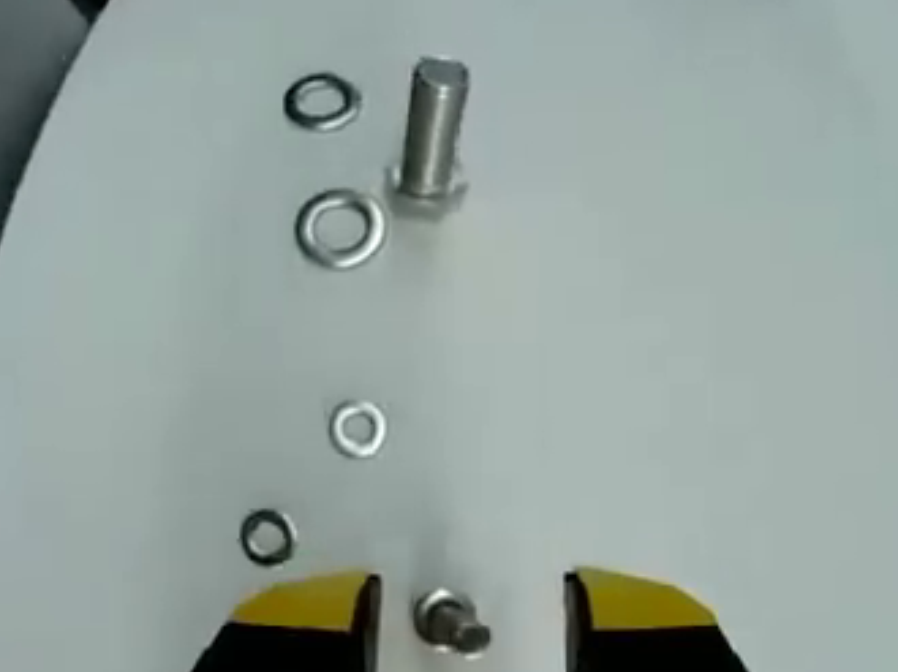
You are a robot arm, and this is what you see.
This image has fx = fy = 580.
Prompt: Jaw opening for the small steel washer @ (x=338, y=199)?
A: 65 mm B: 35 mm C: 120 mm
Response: B

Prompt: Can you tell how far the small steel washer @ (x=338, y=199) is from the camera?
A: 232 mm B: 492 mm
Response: A

